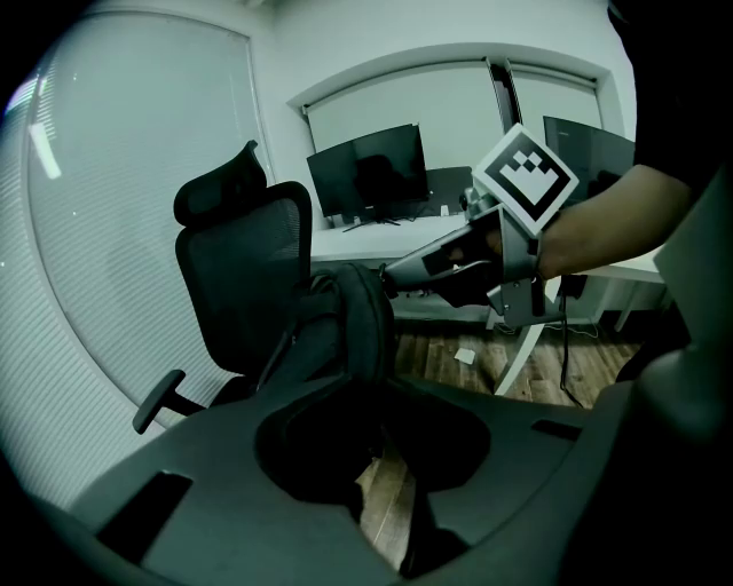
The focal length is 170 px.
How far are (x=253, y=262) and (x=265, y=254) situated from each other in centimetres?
4.3

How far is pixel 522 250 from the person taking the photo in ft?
0.33

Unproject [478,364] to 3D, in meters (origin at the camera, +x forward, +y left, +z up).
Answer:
(0.942, -0.709, -0.475)

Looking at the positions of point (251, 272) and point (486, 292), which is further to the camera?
point (251, 272)

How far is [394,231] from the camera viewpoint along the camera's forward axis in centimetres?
73.3

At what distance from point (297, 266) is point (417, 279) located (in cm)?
34.5

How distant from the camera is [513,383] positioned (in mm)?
755

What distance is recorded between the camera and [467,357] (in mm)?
1007

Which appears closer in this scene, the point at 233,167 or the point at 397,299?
the point at 233,167

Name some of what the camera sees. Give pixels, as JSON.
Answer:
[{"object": "black bag", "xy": [346, 326]}]

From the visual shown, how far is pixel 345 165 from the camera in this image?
81.4 centimetres

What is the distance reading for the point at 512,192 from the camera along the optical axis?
3.57 inches

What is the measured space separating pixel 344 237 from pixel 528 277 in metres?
0.80

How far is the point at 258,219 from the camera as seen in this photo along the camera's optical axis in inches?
15.57

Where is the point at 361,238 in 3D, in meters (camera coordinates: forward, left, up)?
(0.734, 0.021, 0.223)

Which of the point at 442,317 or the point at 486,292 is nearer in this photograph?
the point at 486,292

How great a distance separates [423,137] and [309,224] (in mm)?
1088

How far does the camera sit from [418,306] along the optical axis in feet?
4.90
